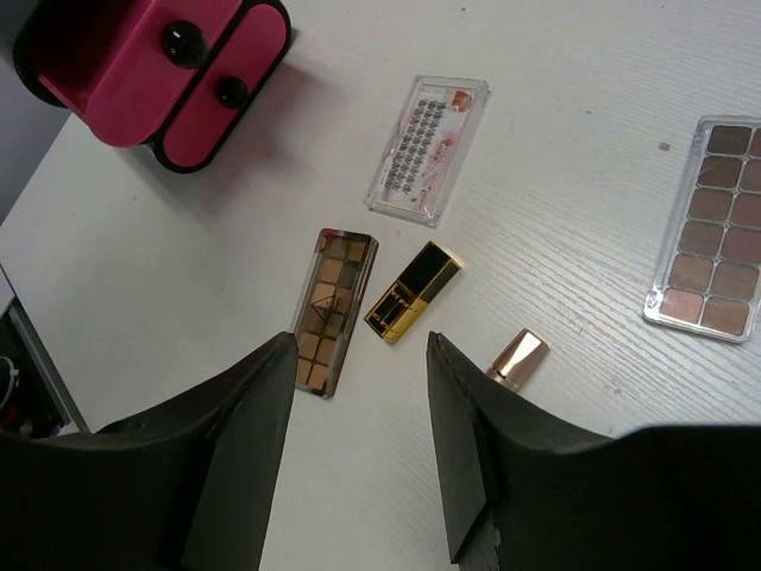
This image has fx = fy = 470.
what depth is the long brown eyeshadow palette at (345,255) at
about 14.9 in
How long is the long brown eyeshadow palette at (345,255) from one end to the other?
about 5.1 in
